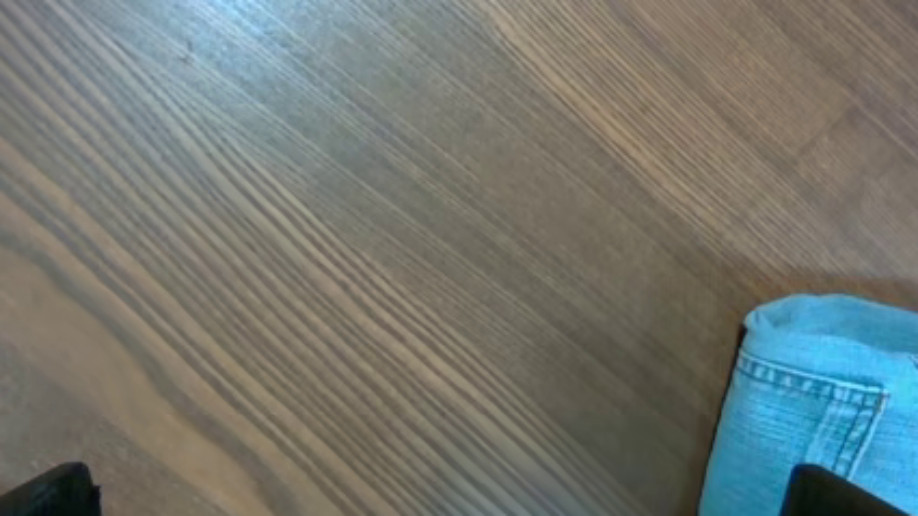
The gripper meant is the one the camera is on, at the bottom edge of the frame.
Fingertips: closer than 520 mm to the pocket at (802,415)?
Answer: yes
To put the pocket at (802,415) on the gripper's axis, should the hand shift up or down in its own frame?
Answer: down
